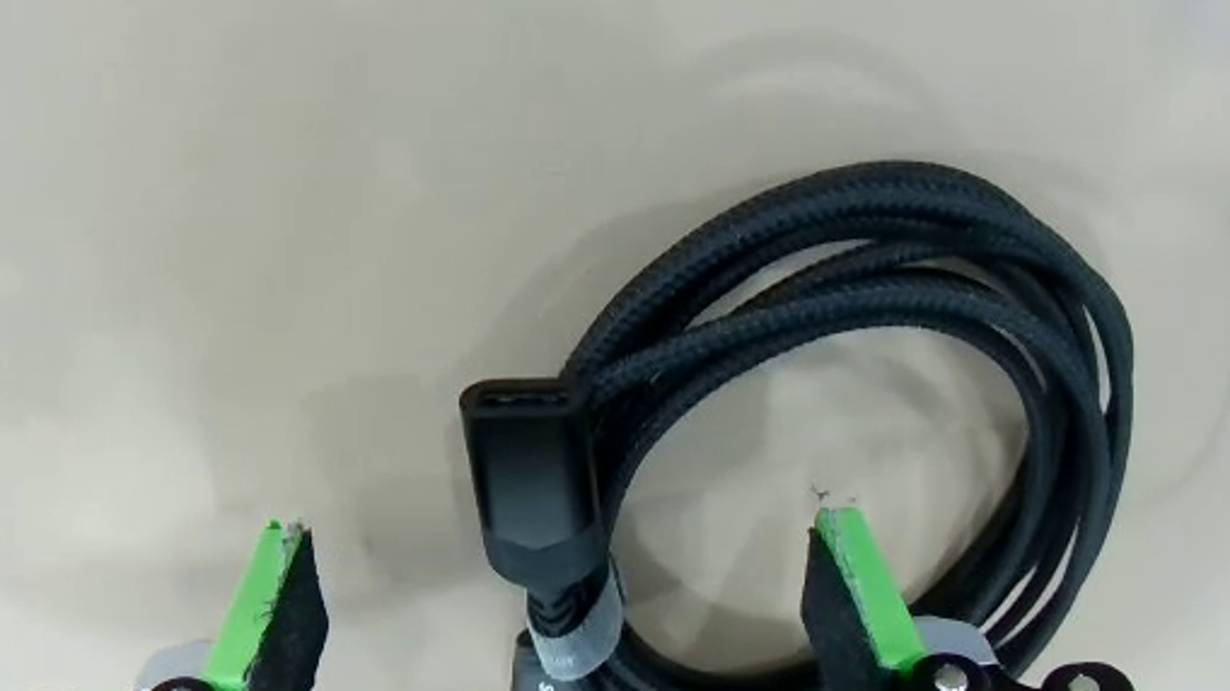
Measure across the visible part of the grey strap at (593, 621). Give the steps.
True span ≈ 1.7 cm
Edge pixels: (540, 660), (623, 601)
Span in pixels = √((623 - 540)² + (660 - 601)²) = 102 px
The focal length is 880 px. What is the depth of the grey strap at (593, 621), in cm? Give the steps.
Distance from the camera = focal length · true span / span in pixels = 880 · 1.7 / 102 = 14.7 cm
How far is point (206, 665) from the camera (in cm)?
10.2
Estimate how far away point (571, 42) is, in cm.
12.9
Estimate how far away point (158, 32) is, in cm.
12.2
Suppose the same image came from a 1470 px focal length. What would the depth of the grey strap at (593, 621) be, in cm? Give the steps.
Distance from the camera = focal length · true span / span in pixels = 1470 · 1.7 / 102 = 24.5 cm
